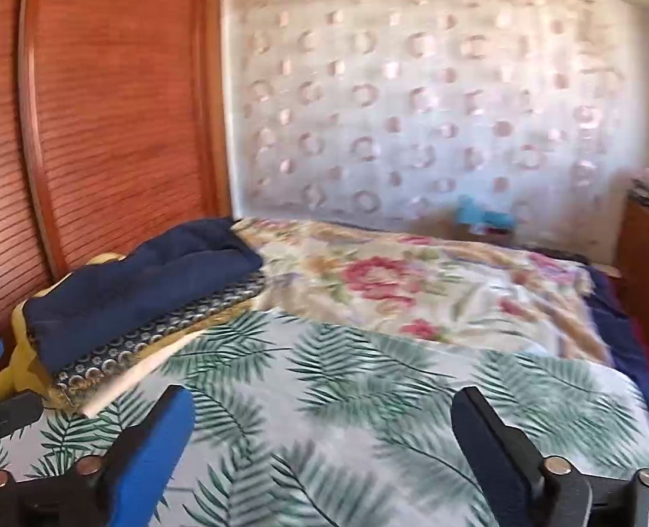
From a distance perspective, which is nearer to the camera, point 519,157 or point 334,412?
point 334,412

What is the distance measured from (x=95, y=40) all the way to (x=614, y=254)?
2495 millimetres

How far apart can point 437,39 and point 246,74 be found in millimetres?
1140

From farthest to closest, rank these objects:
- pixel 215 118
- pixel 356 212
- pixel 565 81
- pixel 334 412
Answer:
1. pixel 356 212
2. pixel 565 81
3. pixel 215 118
4. pixel 334 412

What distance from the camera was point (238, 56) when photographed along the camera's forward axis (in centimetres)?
199.5

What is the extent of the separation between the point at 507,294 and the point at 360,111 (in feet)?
4.248

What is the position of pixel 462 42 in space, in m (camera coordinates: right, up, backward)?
(0.714, 1.176, -1.577)

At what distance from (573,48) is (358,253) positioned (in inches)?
64.09

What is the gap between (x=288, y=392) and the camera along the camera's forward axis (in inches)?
16.26

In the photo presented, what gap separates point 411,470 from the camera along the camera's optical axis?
310 millimetres

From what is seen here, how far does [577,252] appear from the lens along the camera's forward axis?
1.734 metres

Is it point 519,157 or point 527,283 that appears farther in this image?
point 519,157

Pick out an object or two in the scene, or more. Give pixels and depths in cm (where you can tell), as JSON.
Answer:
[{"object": "folded navy garment", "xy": [138, 299]}, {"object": "floral quilt", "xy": [414, 281], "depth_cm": 120.0}]

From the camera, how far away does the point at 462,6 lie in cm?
149.1

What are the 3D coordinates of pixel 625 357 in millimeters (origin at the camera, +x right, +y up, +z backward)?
(886, -251, -785)

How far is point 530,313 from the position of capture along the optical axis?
3.314ft

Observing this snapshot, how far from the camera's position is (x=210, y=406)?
0.389 m

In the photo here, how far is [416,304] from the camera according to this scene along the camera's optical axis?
105.9 cm
